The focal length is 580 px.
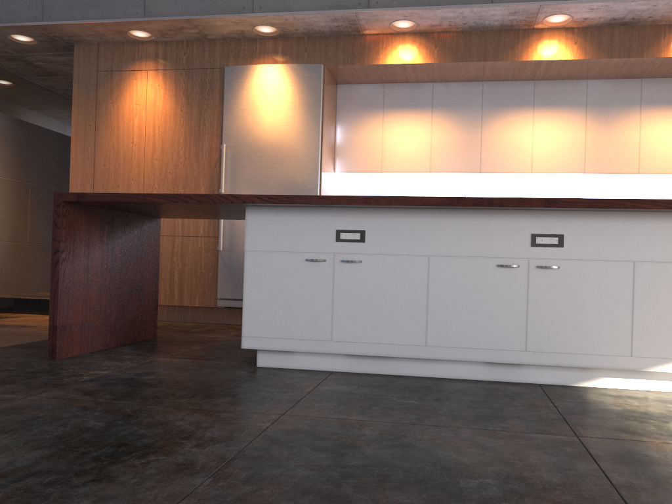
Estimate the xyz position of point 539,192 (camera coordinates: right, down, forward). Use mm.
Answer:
(1784, -721, 5815)

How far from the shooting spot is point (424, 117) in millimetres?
5769

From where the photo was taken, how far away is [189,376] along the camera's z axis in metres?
2.97

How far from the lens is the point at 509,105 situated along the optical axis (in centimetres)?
564

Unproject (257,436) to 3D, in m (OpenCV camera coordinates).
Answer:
(-0.35, 0.59, 1.99)

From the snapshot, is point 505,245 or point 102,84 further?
point 102,84

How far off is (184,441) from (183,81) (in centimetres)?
452

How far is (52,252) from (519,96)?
4.31 metres

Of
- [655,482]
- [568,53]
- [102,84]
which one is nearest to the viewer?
[655,482]

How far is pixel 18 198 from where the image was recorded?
21.6 feet

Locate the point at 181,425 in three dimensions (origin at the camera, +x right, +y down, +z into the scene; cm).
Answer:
(-64, 58, 208)

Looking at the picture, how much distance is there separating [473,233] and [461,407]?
38.7 inches

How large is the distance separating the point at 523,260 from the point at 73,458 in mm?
2227

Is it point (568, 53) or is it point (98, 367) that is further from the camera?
point (568, 53)

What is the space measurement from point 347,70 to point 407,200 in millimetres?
2922

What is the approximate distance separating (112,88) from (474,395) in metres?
4.82

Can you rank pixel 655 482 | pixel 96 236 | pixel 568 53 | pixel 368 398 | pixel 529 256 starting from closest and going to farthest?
pixel 655 482 → pixel 368 398 → pixel 529 256 → pixel 96 236 → pixel 568 53

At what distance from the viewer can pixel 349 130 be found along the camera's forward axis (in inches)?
232

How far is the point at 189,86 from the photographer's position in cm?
558

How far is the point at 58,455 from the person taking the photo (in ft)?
5.65

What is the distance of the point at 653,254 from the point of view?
9.60ft

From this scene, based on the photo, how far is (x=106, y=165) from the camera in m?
5.71

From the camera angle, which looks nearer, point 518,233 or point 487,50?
point 518,233
